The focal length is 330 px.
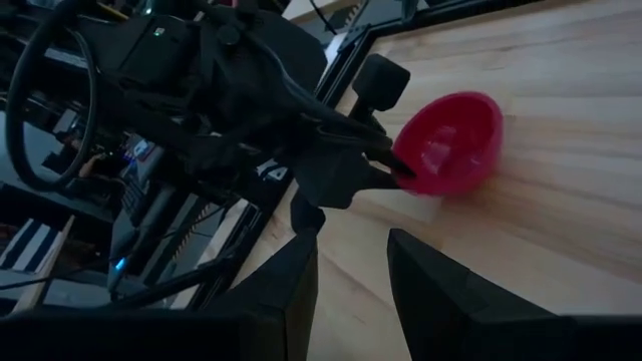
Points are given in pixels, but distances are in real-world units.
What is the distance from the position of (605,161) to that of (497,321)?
27.8 centimetres

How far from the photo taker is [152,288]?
1.718 feet

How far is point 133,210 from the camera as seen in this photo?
1.048 m

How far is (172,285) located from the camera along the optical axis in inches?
20.82

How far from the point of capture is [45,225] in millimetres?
2754

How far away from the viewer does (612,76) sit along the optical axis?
0.276 meters

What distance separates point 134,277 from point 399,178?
931 millimetres

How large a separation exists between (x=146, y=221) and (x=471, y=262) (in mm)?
978

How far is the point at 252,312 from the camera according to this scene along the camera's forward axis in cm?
5.5

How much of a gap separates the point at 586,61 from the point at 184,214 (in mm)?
955

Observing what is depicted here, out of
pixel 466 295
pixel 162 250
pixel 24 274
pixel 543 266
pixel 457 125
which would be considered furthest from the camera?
pixel 24 274

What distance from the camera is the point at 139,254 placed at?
95.1cm

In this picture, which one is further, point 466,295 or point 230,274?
point 230,274

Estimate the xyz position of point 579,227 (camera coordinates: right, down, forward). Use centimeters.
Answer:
(19.3, 3.4, 24.2)

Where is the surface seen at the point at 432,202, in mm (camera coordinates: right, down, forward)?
(118, 21, 350)

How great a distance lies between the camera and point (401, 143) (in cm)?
35.9

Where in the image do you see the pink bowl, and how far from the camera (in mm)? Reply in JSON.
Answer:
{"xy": [453, 140], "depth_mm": 334}

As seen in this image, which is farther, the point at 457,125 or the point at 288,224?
the point at 288,224
